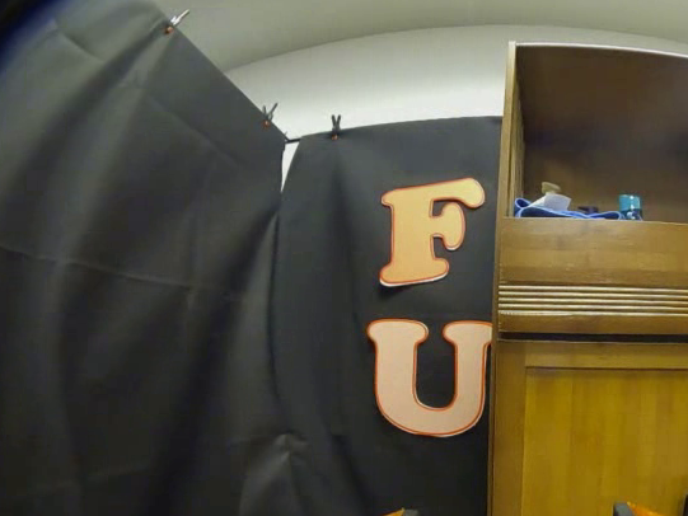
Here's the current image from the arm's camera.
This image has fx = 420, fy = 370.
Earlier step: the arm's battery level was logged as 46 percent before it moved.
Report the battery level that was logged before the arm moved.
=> The battery level was logged as 46 percent.
Please report the distance between the lens and the spot at 383,450. No need to be exact.
=> 92 centimetres
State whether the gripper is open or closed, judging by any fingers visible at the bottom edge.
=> The gripper appears to be open, with its orange-and-black tips far apart at the bottom edge.
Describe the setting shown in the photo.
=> It is an indoor space with black sheeting clipped up along the walls beside a piece of furniture.
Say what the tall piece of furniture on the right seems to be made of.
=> Brown wood
